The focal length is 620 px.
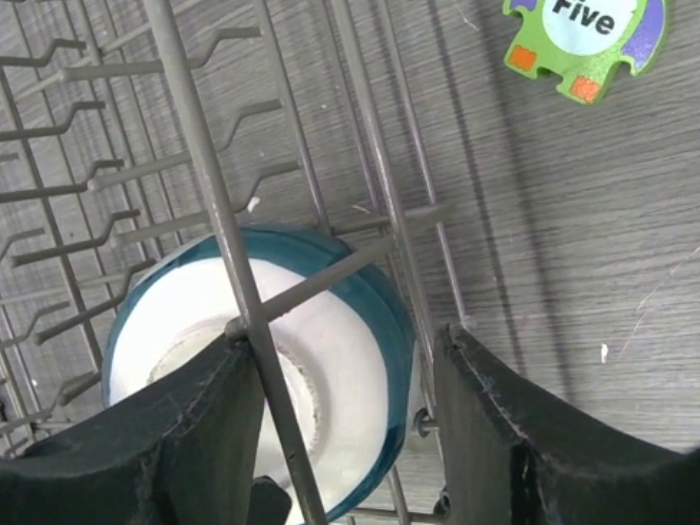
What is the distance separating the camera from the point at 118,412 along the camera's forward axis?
0.09 metres

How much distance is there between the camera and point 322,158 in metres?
0.30

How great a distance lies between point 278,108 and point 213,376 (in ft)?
0.72

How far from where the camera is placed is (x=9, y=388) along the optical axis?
19.27 inches

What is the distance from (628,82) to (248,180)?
0.610 ft

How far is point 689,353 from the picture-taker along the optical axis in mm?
238

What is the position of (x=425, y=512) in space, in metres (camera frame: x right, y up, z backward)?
(0.040, -0.131, -0.325)

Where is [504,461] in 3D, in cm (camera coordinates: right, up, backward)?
(1.9, -2.4, -7.6)

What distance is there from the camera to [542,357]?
0.882 ft

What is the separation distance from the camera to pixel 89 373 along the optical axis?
1.434ft

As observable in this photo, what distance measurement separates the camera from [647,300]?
241mm

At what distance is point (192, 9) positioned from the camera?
0.31 m

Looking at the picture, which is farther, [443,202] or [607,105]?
[443,202]

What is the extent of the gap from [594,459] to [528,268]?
0.658 ft

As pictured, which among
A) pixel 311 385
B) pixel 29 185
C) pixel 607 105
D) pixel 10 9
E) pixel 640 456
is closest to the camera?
pixel 640 456

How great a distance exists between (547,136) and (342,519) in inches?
9.52

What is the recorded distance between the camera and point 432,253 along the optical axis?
282 mm

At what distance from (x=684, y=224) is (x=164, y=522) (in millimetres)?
218

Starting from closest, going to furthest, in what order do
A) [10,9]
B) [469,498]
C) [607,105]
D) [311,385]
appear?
[469,498]
[311,385]
[607,105]
[10,9]

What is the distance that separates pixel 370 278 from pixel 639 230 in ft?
0.38

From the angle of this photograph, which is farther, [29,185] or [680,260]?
[29,185]

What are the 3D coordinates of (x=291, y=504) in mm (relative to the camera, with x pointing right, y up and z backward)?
(-17, -71, -181)

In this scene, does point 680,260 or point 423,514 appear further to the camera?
point 423,514
